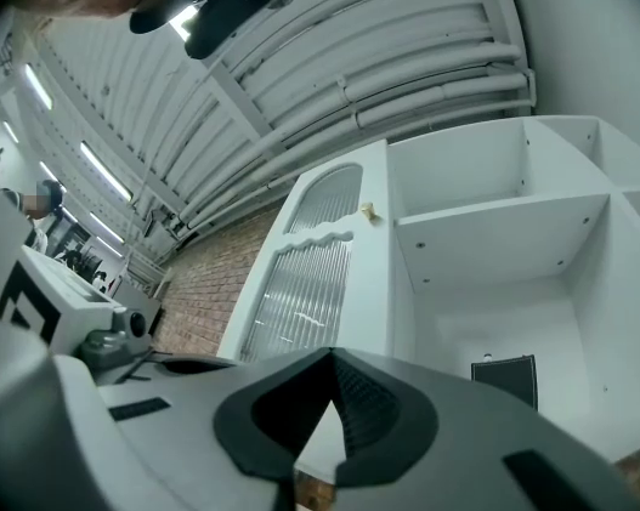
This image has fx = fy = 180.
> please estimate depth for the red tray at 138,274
The camera can't see the red tray from here.
